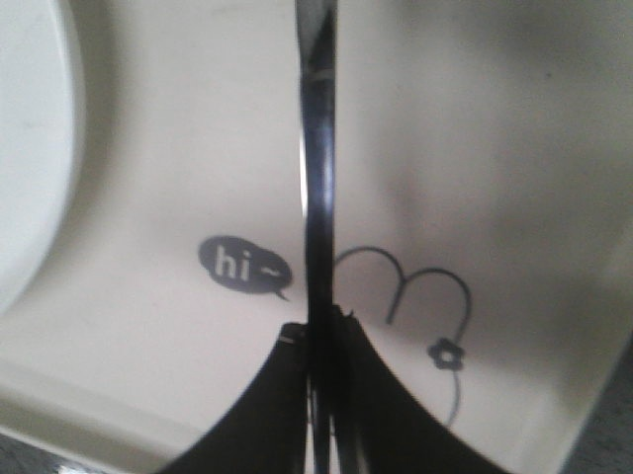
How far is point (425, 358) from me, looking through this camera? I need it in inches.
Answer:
6.4
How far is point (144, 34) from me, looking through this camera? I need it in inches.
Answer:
5.8
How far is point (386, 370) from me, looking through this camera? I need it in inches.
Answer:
3.5
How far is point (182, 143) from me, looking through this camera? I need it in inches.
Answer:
6.1
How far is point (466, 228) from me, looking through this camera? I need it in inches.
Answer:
5.9
